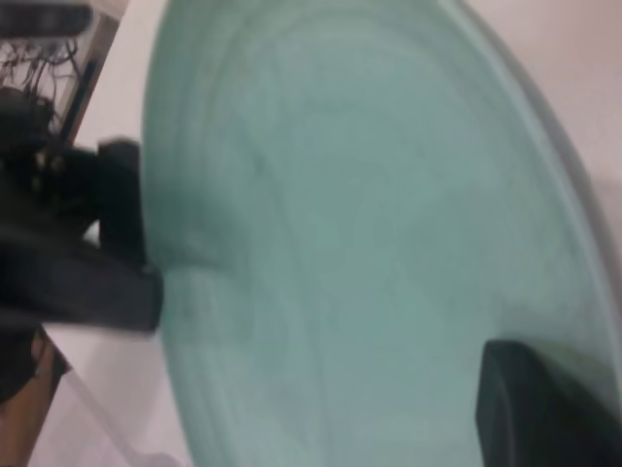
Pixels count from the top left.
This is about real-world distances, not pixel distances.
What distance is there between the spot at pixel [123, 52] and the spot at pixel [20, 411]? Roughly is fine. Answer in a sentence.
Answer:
In the real scene, the spot at pixel [123, 52] and the spot at pixel [20, 411] are separated by 94 inches, point to point.
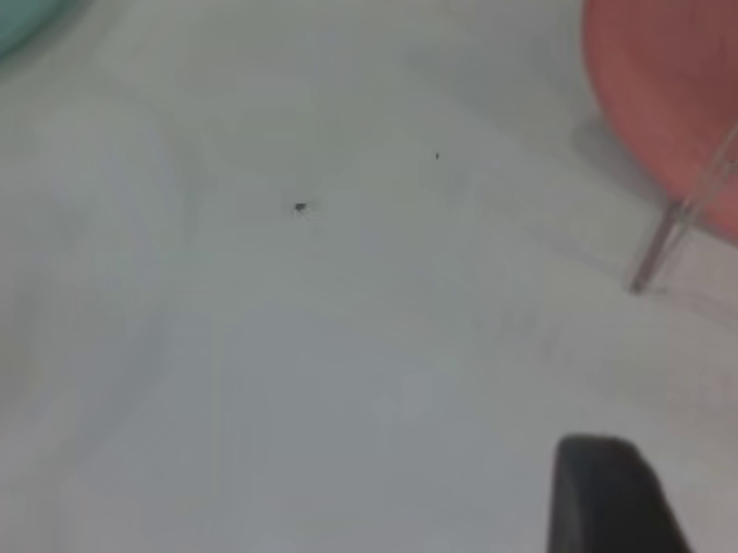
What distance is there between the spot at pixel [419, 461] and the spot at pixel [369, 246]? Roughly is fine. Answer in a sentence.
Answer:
In the real scene, the spot at pixel [419, 461] and the spot at pixel [369, 246] are separated by 4 inches, point to point.
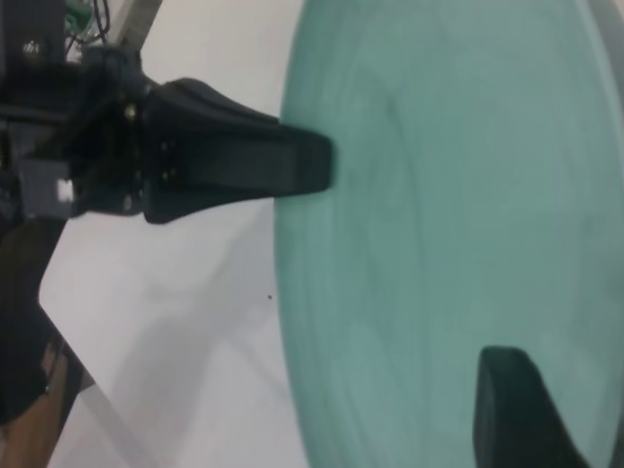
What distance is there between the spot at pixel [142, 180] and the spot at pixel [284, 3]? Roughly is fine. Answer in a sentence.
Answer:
In the real scene, the spot at pixel [142, 180] and the spot at pixel [284, 3] are separated by 15 inches, point to point.
